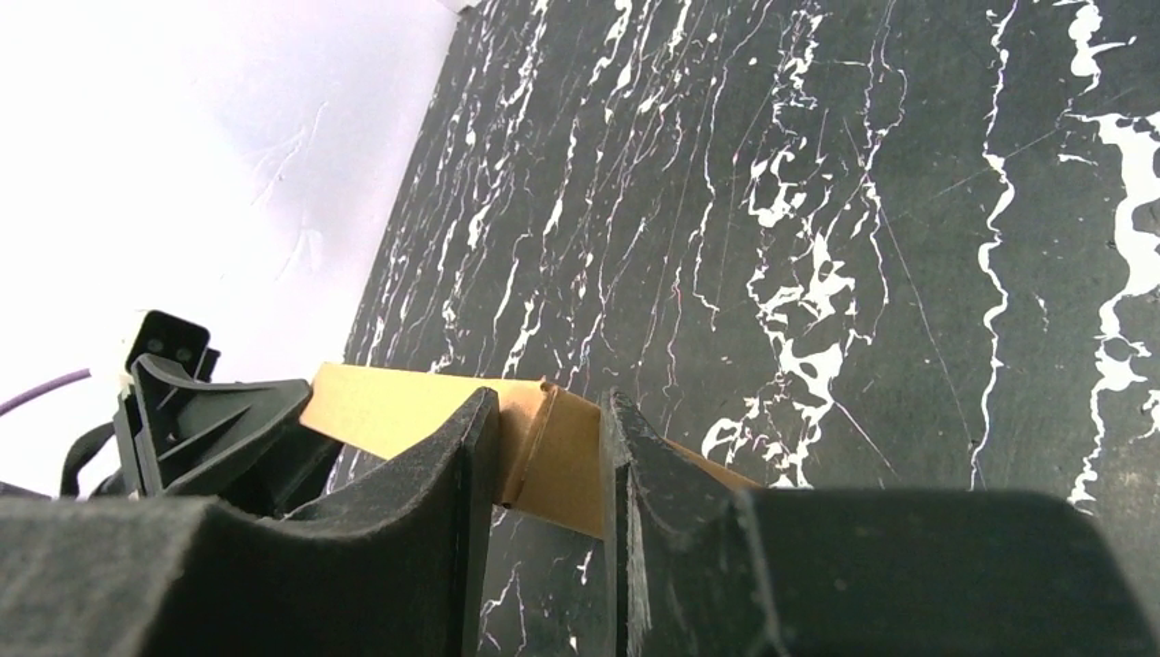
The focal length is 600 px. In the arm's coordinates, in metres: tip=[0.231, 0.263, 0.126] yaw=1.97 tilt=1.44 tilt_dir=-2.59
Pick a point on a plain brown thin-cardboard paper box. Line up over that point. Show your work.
Plain brown thin-cardboard paper box: pixel (376, 407)
Spot straight below the gripper: (549, 404)
Gap right in the picture ≈ -0.091 m
Gap up in the picture ≈ 0.024 m
Picture right, in the arm's axes = (cos(yaw), sin(yaw)) = (cos(1.97), sin(1.97)) = (-0.389, 0.921)
Picture up, in the arm's axes = (-sin(yaw), cos(yaw)) = (-0.921, -0.389)
Move = gap right × picture right + gap up × picture up = -0.091 × (-0.389, 0.921) + 0.024 × (-0.921, -0.389) = (0.013, -0.093) m
Goal = tip + move = (0.231, 0.263) + (0.013, -0.093) = (0.244, 0.170) m
Length of the move = √(0.013² + (-0.093)²) = 0.094 m
Already lined up (within 0.02 m)? 0.094 ≥ 0.02, so no
